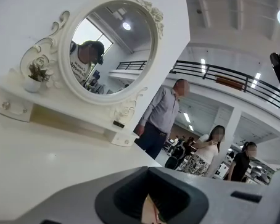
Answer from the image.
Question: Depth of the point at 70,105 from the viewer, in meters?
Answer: 0.379 m

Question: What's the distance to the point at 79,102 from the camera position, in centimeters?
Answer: 40.4 cm

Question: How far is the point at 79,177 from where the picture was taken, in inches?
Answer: 6.9 in

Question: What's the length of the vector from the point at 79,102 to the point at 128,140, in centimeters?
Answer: 33.4 cm

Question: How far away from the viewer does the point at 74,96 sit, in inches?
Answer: 15.0 in

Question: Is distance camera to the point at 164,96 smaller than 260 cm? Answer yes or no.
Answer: yes

